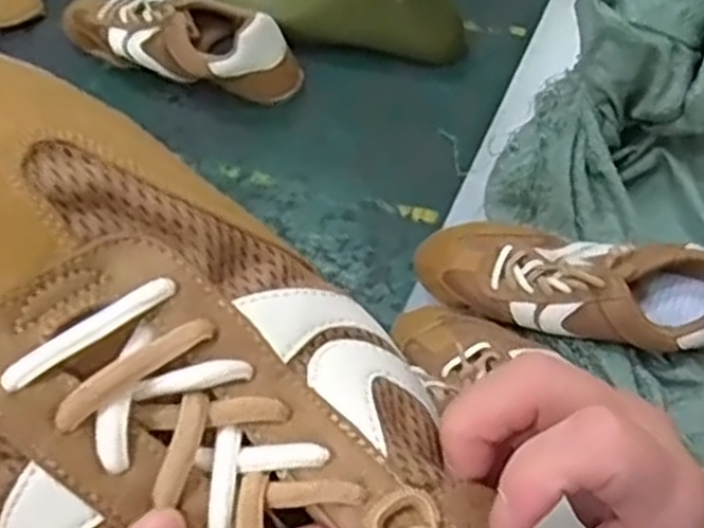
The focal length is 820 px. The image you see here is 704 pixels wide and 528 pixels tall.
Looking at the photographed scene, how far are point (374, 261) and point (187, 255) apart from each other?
0.533 metres

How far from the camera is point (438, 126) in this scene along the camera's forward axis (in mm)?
845

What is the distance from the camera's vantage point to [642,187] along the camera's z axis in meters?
0.685

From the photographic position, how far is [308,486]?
0.211 meters

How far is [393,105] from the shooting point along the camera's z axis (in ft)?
2.921

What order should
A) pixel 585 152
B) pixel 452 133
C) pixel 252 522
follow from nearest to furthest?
pixel 252 522, pixel 585 152, pixel 452 133

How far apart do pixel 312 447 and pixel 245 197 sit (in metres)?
0.636

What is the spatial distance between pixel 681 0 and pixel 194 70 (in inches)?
19.29

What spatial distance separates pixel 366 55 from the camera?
0.947 metres

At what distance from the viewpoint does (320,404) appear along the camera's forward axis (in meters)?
0.221

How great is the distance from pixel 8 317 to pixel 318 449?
2.94 inches

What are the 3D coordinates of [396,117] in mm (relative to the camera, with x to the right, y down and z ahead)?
(50, -151, 875)

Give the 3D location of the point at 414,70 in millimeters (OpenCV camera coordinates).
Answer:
(72, -211, 918)

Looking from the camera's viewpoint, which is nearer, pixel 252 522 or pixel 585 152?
pixel 252 522

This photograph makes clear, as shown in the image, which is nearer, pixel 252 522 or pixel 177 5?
pixel 252 522

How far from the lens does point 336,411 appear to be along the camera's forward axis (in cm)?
22.0

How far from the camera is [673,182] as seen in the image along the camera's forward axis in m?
0.670

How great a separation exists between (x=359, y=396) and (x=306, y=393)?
0.013 m

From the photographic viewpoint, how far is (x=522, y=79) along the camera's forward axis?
2.627ft

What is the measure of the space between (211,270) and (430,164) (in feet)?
1.977

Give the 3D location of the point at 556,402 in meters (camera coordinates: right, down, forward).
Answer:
(0.053, 0.036, 0.208)

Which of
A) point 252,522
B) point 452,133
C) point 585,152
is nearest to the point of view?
point 252,522
